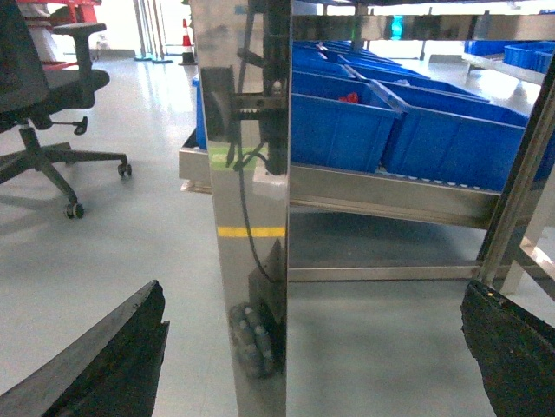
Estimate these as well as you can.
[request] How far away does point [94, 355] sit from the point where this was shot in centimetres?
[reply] 6.9
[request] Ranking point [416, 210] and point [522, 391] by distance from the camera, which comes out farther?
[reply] point [416, 210]
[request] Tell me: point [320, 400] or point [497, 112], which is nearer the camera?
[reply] point [320, 400]
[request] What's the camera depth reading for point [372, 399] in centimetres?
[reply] 69.2
